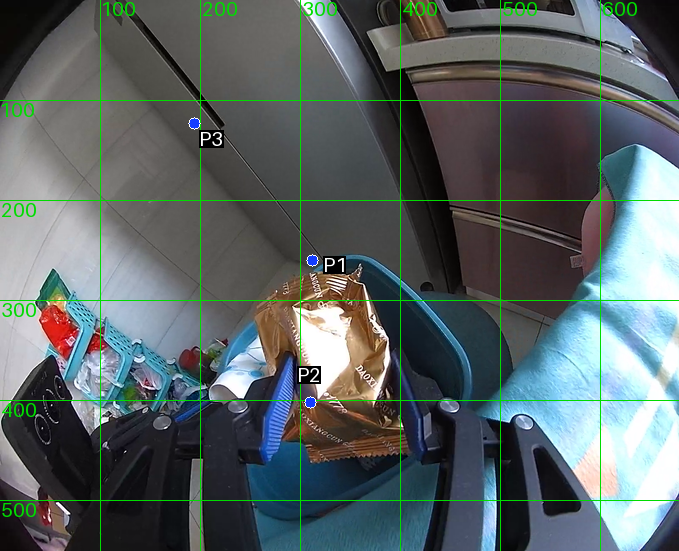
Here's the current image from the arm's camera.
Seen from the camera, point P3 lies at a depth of 64.9 centimetres.
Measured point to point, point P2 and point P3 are 97.0 centimetres apart.
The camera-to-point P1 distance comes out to 119.5 centimetres.
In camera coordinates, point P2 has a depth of 10.5 centimetres.
